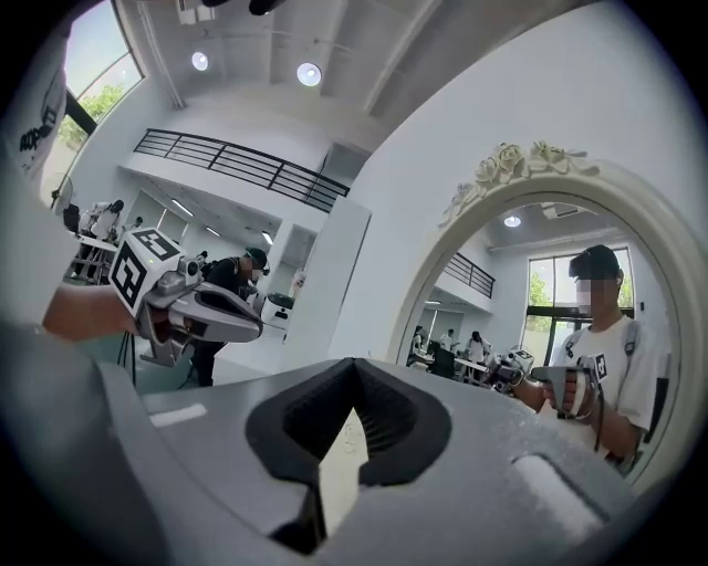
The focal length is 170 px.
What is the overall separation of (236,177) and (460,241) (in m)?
3.932

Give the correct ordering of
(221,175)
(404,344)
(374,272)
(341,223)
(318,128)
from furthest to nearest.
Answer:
(318,128) > (221,175) > (341,223) > (374,272) > (404,344)

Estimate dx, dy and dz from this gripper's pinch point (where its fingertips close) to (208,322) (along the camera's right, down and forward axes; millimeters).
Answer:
(-147, -6, 35)

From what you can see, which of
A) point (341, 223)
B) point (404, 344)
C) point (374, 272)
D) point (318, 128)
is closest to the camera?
point (404, 344)

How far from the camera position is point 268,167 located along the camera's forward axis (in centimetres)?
287.4

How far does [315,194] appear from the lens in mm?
3208

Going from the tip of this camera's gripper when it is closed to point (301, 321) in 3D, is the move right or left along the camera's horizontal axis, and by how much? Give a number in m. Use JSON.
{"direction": "left", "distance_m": 0.283}

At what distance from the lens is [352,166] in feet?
11.695

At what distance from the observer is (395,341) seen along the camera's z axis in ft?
1.211

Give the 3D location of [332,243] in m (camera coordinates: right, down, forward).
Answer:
(-0.126, -0.202, 0.968)

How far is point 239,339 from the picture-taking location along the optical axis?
162 mm

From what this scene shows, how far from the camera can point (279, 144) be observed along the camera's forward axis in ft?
9.765

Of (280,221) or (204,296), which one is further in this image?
(280,221)

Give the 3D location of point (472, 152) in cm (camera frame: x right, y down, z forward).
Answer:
(26.5, -28.1, 27.3)

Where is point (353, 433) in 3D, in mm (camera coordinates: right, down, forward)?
(-1, 403, 339)

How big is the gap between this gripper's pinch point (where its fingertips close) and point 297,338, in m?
0.875

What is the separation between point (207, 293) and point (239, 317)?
6.3 cm

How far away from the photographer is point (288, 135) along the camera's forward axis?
3.015 m

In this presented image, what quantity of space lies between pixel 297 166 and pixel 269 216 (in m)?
1.237

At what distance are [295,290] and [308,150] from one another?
3719 mm

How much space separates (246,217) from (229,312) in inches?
158.71

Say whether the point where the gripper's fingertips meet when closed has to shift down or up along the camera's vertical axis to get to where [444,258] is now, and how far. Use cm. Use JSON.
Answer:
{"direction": "up", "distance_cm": 9.8}

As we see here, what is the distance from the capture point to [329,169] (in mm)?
3467

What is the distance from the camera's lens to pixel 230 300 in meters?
0.192

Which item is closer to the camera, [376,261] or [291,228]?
[376,261]

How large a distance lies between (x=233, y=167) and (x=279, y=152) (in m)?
1.028

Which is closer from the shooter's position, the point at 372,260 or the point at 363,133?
the point at 372,260
